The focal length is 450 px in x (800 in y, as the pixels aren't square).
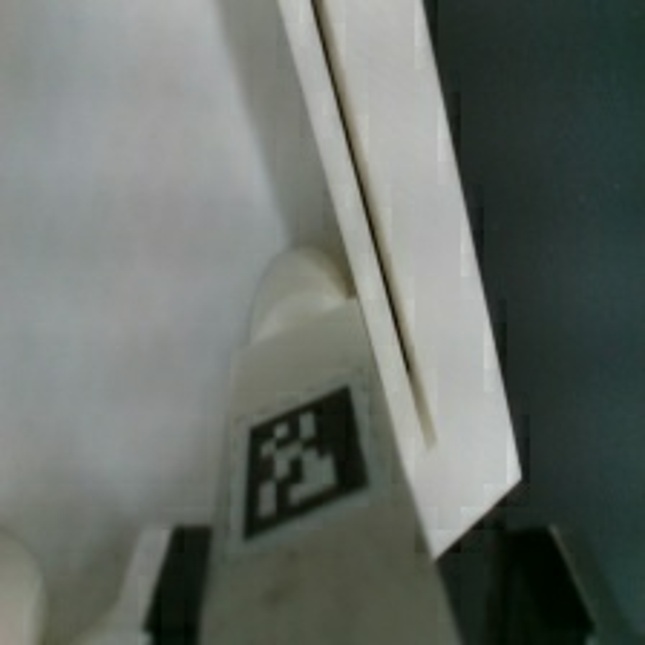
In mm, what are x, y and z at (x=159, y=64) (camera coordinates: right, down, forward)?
(-47, -40, 129)

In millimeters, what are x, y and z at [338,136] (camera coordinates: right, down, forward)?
(3, -25, 110)

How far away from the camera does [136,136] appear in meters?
0.131

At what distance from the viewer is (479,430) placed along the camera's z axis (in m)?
0.130

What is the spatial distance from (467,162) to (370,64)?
5.0 centimetres

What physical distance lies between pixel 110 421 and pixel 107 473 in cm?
1.0

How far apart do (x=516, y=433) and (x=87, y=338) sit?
0.145 meters

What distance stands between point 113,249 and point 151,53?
0.034 m

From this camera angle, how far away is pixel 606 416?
6.60 inches

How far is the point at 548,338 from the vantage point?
0.522 feet

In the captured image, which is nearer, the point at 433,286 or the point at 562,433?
the point at 433,286

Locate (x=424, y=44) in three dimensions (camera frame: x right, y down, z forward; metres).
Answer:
(0.023, -0.037, 0.108)

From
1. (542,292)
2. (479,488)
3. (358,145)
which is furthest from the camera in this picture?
(542,292)

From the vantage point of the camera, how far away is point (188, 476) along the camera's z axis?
151mm

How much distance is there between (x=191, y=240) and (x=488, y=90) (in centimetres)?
9.5

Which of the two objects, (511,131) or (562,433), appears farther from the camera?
(562,433)

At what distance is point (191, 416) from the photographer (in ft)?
0.484

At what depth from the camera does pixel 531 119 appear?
0.144 m

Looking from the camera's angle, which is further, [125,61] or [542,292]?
[542,292]

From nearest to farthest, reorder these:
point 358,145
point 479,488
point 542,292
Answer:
1. point 358,145
2. point 479,488
3. point 542,292

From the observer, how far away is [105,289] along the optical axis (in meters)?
0.138

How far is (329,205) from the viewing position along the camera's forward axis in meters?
0.141

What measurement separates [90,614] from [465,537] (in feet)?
0.437
